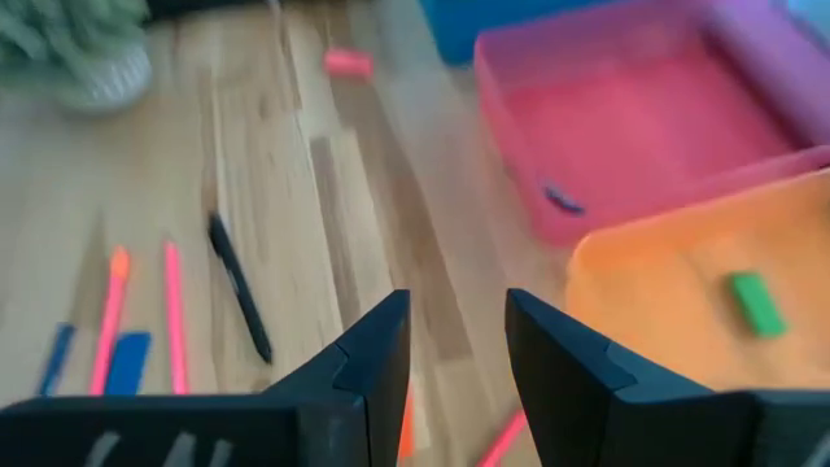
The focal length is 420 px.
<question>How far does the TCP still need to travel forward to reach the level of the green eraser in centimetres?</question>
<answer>The remaining forward travel before the fingers are even with the green eraser is 16.7 cm.</answer>
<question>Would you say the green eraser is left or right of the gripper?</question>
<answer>Relative to the end effector, the green eraser falls on the right.</answer>
